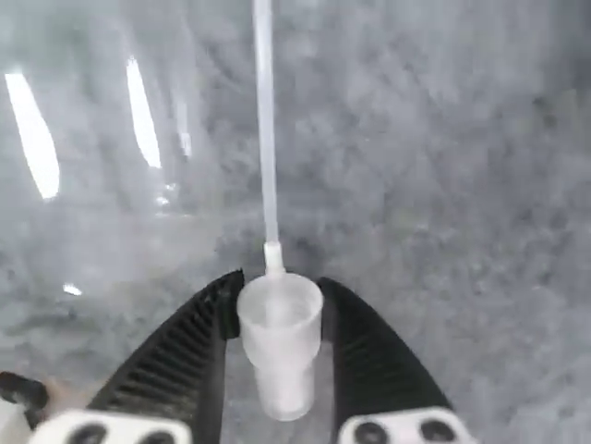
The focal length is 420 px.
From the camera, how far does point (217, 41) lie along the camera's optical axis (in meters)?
0.10

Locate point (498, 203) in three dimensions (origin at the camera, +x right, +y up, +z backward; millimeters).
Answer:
(54, 5, -115)

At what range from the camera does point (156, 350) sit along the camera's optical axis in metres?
0.10

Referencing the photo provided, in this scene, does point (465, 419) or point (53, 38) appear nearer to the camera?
point (53, 38)

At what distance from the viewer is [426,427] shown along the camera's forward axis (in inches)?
2.98

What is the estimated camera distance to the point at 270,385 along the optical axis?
0.12 meters

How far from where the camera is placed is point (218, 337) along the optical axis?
105 mm

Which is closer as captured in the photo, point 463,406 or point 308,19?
point 308,19

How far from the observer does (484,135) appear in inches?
4.25

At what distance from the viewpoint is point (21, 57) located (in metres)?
0.10

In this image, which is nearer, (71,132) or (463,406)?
(71,132)

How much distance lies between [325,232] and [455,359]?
0.06 meters

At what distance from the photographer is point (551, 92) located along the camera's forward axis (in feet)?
0.34

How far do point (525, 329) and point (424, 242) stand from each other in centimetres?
4.7

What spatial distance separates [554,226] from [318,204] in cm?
6.7

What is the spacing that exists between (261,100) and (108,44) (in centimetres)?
3.8

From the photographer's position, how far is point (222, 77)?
10.3 cm

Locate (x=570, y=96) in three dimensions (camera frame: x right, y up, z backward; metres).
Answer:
(0.066, 0.031, -0.104)

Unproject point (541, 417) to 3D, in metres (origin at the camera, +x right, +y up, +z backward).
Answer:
(0.085, -0.069, -0.148)

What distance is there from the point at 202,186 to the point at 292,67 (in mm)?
39
